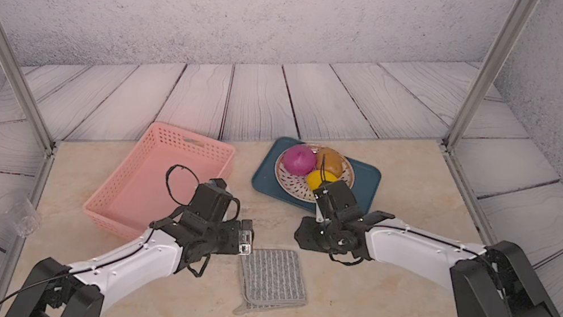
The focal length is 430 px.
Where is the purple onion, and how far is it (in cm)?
(297, 160), 110.9 cm
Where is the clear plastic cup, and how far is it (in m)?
(17, 209), 1.048 m
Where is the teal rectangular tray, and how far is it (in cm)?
(265, 179), 114.3 cm
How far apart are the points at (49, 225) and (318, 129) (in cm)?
77.4
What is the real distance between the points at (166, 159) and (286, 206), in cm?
35.8
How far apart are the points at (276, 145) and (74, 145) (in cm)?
59.0
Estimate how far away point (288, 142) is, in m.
1.22
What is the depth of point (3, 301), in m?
0.47
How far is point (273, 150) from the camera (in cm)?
120.5
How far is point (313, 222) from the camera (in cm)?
87.2
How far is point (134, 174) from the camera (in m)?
1.15
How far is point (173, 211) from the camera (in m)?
0.72
